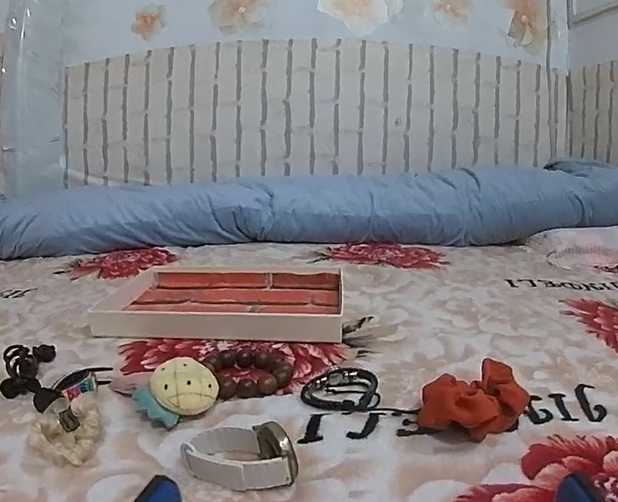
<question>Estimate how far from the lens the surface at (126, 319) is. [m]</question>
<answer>0.54</answer>
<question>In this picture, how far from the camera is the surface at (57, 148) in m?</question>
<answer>1.47</answer>
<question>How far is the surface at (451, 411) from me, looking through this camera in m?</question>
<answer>0.30</answer>
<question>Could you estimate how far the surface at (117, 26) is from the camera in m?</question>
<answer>1.40</answer>
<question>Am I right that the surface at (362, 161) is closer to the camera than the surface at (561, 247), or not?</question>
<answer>No</answer>
